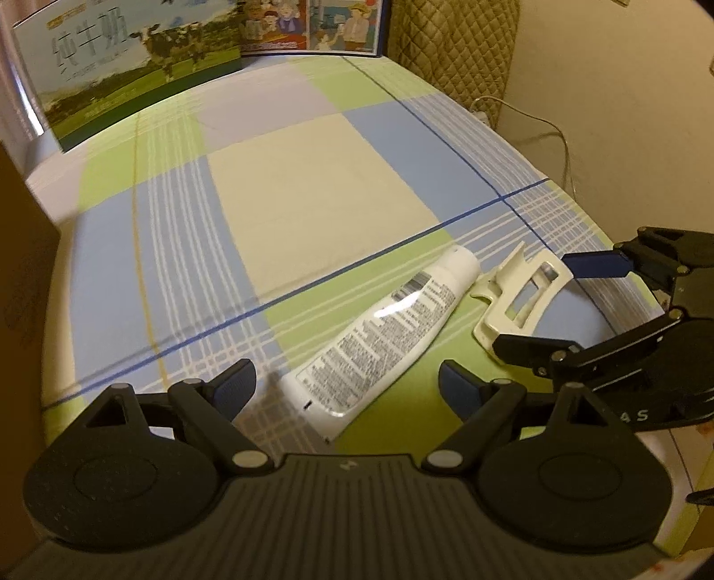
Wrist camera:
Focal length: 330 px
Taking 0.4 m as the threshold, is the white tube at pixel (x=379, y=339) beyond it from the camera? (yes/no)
No.
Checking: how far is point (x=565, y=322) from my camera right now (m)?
It's 0.199 m away.
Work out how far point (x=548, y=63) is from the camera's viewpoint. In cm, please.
Roughly 54.0 cm.
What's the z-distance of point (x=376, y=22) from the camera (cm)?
Looks like 34.7 cm.
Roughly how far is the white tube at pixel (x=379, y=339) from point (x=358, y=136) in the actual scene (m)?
Estimated: 0.199 m.
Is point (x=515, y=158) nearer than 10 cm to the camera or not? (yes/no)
No.
